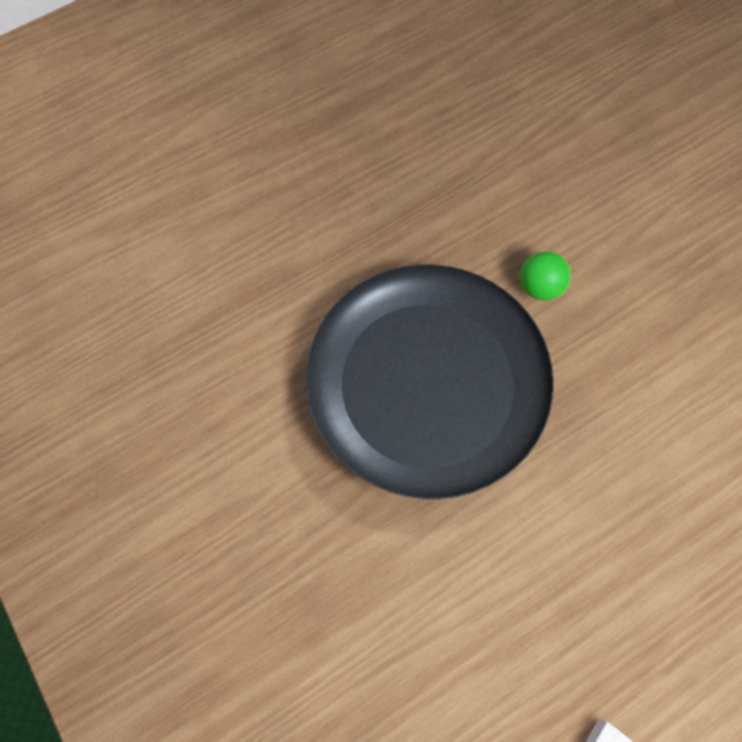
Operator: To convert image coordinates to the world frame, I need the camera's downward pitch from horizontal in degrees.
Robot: 71°.
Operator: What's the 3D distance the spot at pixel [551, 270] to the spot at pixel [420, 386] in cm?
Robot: 14.7 cm.
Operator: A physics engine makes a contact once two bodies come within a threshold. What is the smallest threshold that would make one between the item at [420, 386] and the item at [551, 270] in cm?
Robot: 1.6 cm.
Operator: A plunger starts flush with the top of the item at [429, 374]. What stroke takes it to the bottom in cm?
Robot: 2.4 cm.
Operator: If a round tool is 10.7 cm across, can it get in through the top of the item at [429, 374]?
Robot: Yes.
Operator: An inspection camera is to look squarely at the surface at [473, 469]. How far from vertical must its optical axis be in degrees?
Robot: 23°.
